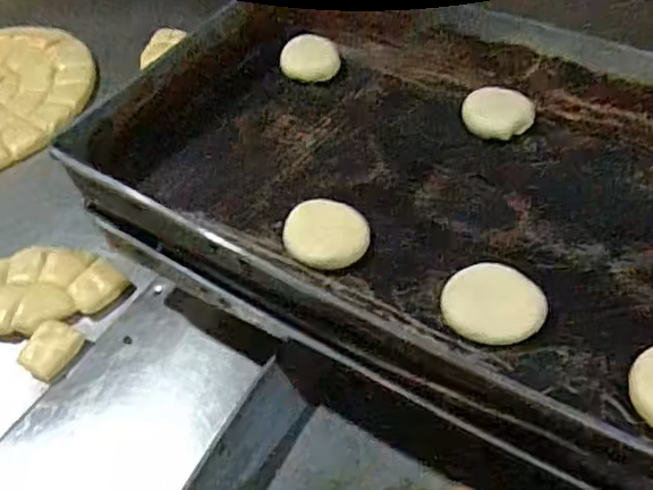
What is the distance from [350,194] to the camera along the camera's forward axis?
59.1cm

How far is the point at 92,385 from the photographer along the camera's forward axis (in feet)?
2.11

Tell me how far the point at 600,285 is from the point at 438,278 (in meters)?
0.13

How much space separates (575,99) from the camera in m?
0.64

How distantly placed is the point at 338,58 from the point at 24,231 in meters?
0.46

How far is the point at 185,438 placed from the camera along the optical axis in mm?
622

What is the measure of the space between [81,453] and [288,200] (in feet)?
0.99

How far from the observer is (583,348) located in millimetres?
475

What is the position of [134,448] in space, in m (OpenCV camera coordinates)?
(-0.180, 0.190, 0.612)

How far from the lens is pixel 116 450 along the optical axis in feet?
2.00

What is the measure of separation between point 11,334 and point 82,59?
1.494 feet

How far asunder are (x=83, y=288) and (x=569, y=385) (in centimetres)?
49.4

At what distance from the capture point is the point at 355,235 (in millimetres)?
535

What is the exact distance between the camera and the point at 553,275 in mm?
526

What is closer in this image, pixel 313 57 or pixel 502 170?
pixel 502 170

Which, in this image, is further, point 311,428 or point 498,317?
point 311,428

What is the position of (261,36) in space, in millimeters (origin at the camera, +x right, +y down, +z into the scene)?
(-70, -224, 705)

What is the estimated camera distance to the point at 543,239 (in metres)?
0.55

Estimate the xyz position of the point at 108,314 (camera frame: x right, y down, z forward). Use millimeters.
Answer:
(-233, 74, 698)

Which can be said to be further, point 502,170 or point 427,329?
point 502,170

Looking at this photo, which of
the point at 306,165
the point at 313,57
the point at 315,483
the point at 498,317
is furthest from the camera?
the point at 313,57

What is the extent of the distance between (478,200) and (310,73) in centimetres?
24.3

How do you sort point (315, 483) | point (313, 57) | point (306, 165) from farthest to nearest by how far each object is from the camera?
1. point (313, 57)
2. point (306, 165)
3. point (315, 483)
